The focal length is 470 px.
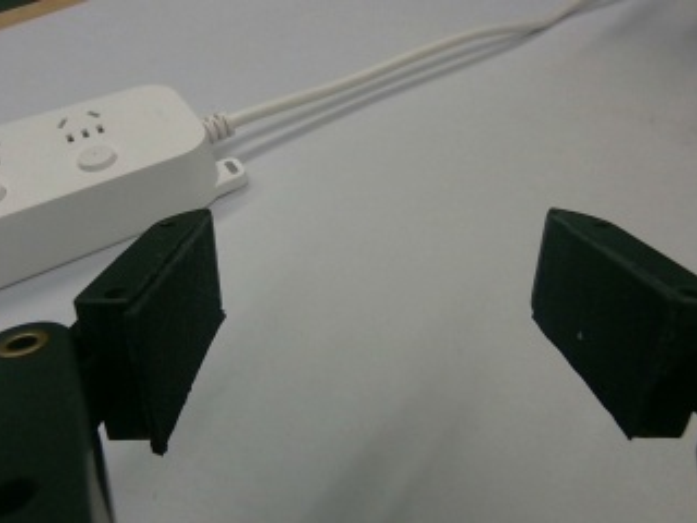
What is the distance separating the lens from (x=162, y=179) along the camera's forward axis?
198 millimetres

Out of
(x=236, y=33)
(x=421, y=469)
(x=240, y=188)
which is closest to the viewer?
(x=421, y=469)

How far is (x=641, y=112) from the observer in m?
0.273

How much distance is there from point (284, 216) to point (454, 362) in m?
0.101

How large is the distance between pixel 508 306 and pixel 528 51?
0.742 feet

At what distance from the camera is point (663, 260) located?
0.084m

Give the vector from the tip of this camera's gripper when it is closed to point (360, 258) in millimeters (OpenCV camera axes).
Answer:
(1, 3, 91)

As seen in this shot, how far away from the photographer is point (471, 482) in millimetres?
138

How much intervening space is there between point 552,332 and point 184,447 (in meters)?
0.113

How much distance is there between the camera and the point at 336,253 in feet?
0.656

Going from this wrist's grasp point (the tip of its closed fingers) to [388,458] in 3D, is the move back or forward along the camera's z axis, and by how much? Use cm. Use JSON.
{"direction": "forward", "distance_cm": 3.5}

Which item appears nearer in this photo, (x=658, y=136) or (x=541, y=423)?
(x=541, y=423)

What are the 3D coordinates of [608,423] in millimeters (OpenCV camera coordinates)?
(82, 51, 149)

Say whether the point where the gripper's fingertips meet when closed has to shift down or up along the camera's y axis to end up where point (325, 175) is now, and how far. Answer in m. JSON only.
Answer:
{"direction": "up", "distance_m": 0.038}

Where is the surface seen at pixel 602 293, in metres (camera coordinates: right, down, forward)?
(0.047, 0.006, 0.087)

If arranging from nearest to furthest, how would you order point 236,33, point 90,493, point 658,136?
1. point 90,493
2. point 658,136
3. point 236,33

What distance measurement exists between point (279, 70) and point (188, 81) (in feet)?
0.196

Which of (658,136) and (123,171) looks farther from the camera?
(658,136)

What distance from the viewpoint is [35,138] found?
0.667ft

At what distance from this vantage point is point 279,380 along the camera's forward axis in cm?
16.1

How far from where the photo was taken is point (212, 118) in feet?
0.753

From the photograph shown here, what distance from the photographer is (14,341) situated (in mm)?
72

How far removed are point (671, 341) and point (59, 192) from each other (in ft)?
0.648

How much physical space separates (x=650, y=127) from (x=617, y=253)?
224 mm

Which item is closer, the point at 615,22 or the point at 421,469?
the point at 421,469

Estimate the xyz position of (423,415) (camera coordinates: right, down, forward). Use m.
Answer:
(0.024, 0.049, 0.152)

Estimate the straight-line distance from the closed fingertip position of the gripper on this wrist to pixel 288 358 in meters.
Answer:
0.074
